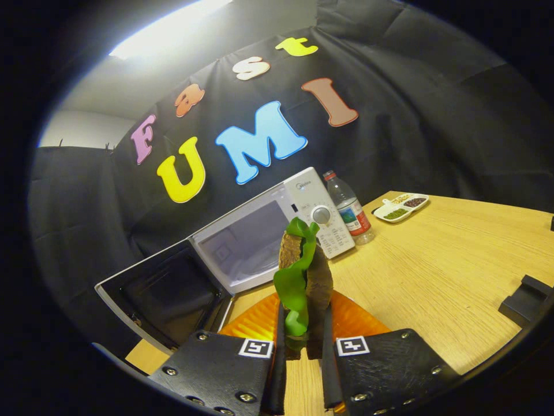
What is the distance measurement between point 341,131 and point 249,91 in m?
0.505

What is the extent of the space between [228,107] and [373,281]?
962 mm

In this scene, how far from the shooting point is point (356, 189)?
72.0cm

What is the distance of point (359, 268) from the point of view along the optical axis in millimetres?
347

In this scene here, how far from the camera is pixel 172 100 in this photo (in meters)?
0.887

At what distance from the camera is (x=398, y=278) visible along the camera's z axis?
0.251 metres

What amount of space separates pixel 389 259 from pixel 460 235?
0.159 m

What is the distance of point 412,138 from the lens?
1.928ft

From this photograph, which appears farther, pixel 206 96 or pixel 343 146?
pixel 206 96

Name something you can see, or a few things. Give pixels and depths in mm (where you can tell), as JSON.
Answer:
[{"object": "white divided dish", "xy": [400, 208], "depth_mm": 471}, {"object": "clear water bottle", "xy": [350, 208]}, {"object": "wooden table", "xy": [449, 277], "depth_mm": 173}, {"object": "white microwave", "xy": [270, 231], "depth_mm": 499}, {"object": "orange plate", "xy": [360, 323], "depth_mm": 78}]

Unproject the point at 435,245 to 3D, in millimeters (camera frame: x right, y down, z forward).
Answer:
(295, 79, 257)

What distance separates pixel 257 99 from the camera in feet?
2.433

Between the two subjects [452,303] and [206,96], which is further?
[206,96]

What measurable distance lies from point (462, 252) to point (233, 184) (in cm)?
81.4

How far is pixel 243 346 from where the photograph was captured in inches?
2.39

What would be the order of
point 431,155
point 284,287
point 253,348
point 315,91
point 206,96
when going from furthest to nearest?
point 206,96
point 315,91
point 431,155
point 284,287
point 253,348

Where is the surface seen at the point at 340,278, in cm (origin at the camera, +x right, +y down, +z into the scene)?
(13.0, 16.9, 35.4)

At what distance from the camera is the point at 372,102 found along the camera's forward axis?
2.071 feet
